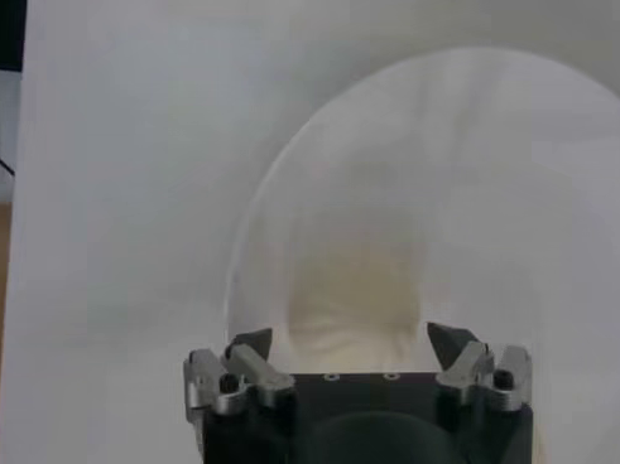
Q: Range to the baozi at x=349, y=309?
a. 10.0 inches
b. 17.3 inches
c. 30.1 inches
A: a
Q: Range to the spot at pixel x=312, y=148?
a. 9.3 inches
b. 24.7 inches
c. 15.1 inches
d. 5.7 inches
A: a
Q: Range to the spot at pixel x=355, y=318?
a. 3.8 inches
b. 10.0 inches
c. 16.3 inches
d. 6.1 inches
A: b
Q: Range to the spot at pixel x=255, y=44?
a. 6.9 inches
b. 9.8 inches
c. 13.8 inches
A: b
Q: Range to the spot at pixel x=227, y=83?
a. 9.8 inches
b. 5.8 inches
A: a
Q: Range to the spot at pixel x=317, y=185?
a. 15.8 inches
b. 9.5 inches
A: b
